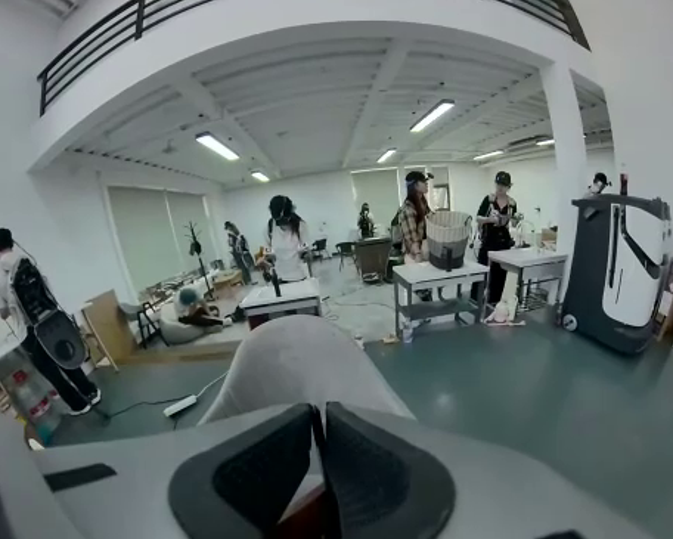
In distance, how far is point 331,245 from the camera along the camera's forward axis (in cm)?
538.9

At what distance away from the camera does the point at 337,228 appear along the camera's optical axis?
5336 mm

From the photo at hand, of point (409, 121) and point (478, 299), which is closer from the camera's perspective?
point (478, 299)

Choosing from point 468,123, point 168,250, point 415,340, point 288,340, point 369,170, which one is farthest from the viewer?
point 369,170

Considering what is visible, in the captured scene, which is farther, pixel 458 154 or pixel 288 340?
pixel 458 154

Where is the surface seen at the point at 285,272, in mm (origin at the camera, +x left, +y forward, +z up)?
(442, 1913, -22)

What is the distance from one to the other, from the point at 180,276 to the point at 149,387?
3383 mm

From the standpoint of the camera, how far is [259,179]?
16.462ft

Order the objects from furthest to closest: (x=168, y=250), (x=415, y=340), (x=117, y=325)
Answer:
(x=168, y=250), (x=117, y=325), (x=415, y=340)

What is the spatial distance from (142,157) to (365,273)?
4384mm

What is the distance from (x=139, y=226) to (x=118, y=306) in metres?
1.550

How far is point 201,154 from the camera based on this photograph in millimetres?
3471

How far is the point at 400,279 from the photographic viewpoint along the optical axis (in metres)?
1.775

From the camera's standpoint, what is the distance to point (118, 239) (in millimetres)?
2493

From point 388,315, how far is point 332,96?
286.8 centimetres

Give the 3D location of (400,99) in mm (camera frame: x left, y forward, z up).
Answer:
(-941, 2839, 2458)

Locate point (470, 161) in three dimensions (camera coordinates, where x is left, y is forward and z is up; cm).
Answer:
(-351.9, 529.2, 289.9)

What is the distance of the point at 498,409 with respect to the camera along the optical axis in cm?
87.0

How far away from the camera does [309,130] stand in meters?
3.616

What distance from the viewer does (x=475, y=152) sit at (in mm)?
5085

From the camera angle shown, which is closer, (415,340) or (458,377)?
(458,377)

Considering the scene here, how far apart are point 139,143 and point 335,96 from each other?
2.743 m

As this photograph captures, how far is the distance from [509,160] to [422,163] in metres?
2.533
